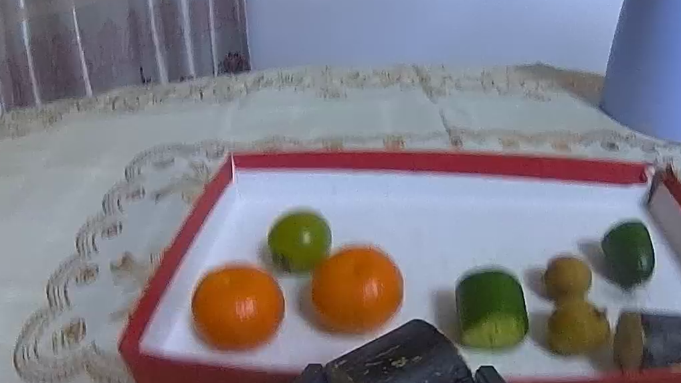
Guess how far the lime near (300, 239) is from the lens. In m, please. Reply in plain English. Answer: From where the picture was taken, the lime near (300, 239) is about 0.257 meters away.
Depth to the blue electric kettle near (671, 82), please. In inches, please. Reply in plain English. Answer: The estimated depth of the blue electric kettle near (671, 82) from the camera is 17.8 inches.
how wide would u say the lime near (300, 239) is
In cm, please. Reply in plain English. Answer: The lime near (300, 239) is roughly 3.4 centimeters across.
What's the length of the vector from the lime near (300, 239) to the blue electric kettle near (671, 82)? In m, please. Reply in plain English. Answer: In the real scene, the lime near (300, 239) and the blue electric kettle near (671, 82) are separated by 0.426 meters, point to point.
